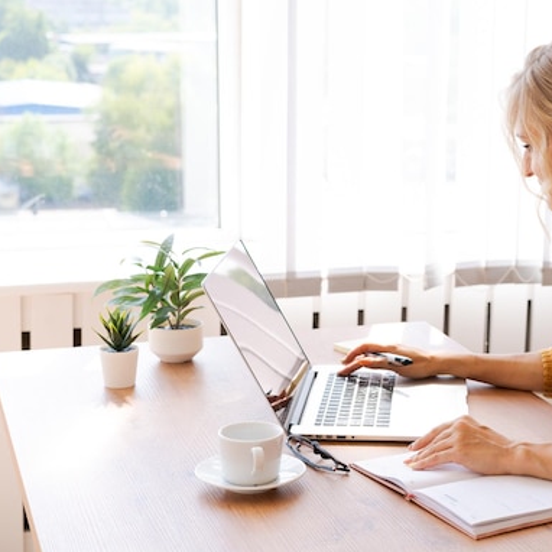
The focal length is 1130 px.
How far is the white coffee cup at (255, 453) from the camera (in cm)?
144.5
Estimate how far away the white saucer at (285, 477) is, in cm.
148.8
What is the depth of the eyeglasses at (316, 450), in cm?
158.2
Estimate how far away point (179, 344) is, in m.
2.023
